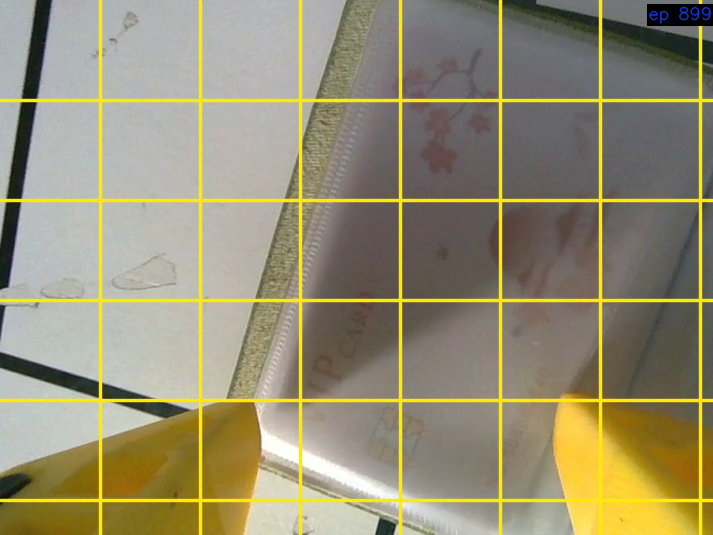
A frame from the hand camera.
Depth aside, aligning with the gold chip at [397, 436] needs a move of 0.002 metres to the left and 0.002 metres down.
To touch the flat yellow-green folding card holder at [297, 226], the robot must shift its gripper 0.022 metres to the left, 0.031 metres up and 0.023 metres forward.
